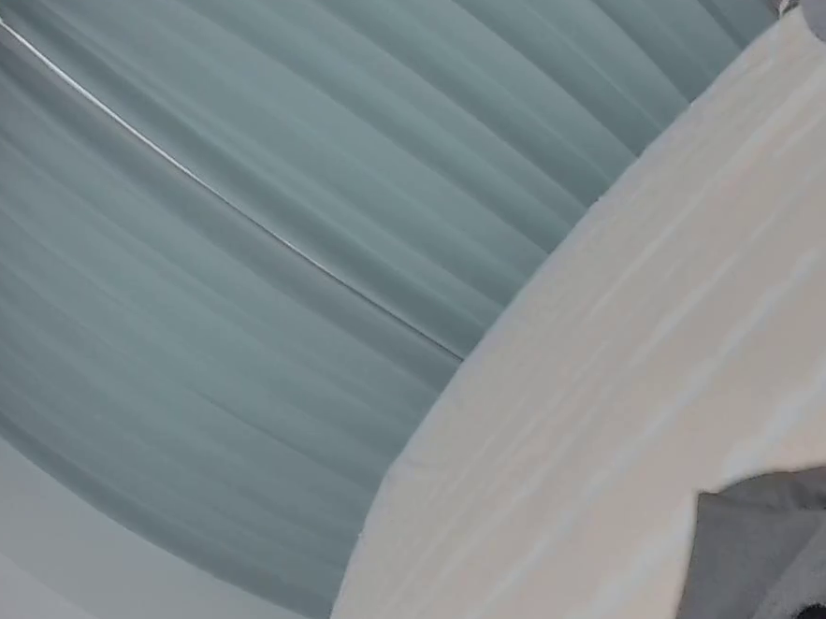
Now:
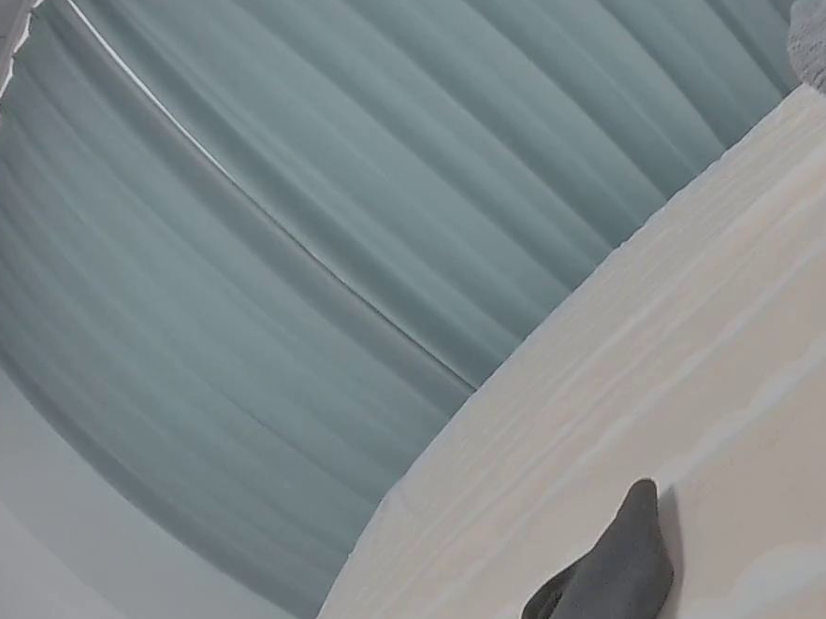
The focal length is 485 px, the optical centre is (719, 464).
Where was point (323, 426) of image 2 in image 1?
[312, 416]
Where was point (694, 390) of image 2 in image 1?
[735, 280]
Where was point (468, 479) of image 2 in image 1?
[498, 416]
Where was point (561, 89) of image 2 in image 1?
[521, 55]
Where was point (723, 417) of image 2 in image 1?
[770, 288]
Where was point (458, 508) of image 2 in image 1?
[498, 439]
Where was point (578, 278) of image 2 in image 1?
[557, 232]
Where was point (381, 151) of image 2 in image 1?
[345, 134]
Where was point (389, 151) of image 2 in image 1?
[354, 133]
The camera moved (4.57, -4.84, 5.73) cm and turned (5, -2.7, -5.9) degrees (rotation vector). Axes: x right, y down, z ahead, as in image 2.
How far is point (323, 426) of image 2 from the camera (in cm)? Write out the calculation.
In image 1: (312, 416)
Lens distortion: too large to triangulate
Depth by eye ≈ 131.0 cm
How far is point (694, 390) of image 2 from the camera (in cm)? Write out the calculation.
In image 1: (735, 280)
Lens distortion: small
Without the rotation = (735, 280) rotated by (-5, 2.7, 5.9) degrees = (773, 330)
Parallax in x = 773 − 694 = 79 px
Pixels from centre = 773 − 719 = 54 px
Depth = (focal length × move right − pixels from centre × move ahead) / parallax = (485 × 4.57 − 54 × 5.73) / 79 = (2216.45 − 309.42) / 79 = 1907.03 / 79 = 24.1 cm
